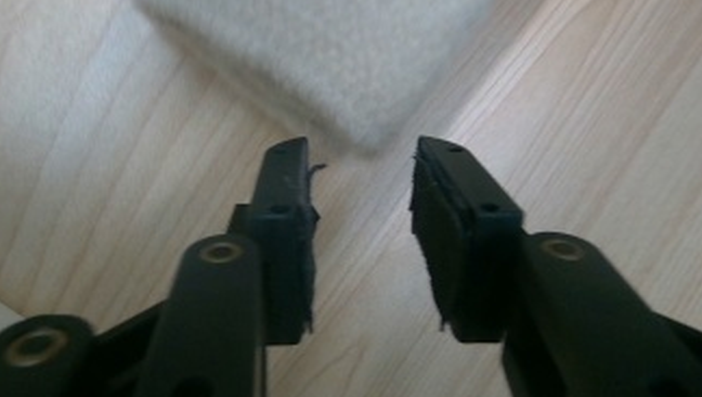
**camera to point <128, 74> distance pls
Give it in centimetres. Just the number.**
13.2

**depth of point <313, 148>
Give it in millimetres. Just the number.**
142

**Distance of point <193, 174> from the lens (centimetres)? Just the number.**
13.5

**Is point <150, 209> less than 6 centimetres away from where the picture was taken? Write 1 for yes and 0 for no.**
0

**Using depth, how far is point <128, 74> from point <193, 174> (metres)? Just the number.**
0.034

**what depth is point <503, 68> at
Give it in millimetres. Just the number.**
152

